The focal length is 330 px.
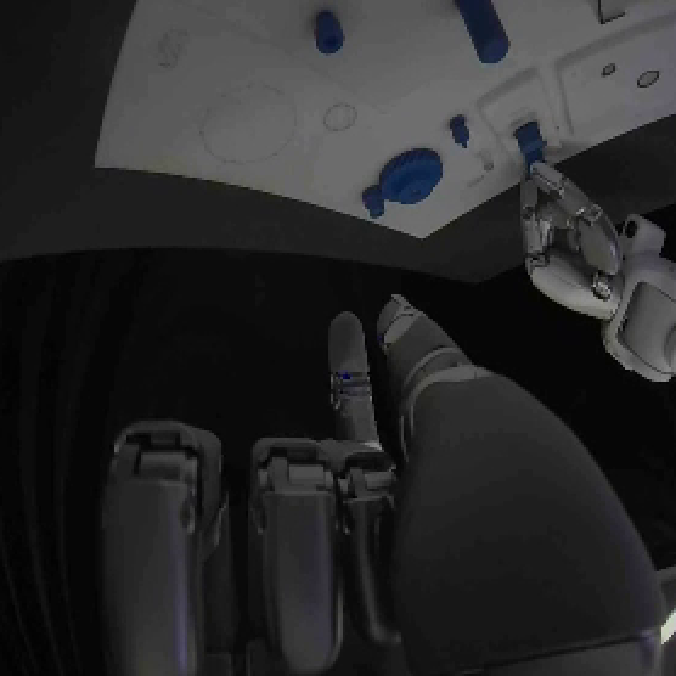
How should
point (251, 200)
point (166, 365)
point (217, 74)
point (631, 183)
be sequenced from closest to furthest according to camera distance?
1. point (217, 74)
2. point (251, 200)
3. point (631, 183)
4. point (166, 365)

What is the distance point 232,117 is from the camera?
0.643 feet

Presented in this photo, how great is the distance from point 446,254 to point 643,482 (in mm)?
999

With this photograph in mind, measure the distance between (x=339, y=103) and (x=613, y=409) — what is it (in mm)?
1130

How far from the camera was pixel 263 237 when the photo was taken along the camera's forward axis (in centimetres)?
35.8

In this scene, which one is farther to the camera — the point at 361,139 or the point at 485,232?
the point at 485,232

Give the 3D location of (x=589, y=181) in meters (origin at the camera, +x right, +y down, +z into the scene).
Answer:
(0.343, -0.199, 0.362)

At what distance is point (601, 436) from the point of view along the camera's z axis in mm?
836

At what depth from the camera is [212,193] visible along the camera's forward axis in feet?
0.853

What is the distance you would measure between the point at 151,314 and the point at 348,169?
0.715 m

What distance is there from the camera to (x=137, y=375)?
753 millimetres

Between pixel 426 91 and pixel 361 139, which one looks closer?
pixel 426 91

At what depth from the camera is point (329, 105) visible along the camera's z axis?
0.209 meters

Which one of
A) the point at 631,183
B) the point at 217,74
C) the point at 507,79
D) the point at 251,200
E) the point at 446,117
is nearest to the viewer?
the point at 217,74

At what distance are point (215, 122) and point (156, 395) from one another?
2.309ft

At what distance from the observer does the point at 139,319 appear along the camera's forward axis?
2.580ft

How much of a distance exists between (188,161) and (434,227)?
0.328 metres

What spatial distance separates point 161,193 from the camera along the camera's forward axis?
238 millimetres

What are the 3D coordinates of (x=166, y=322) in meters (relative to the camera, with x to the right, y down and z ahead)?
(-0.445, -0.045, 0.808)

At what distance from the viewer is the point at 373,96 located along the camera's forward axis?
0.193 meters

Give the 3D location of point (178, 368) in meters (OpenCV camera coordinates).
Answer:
(-0.403, 0.049, 0.790)

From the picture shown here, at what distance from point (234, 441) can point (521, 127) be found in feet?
2.511

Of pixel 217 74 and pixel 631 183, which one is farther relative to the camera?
pixel 631 183
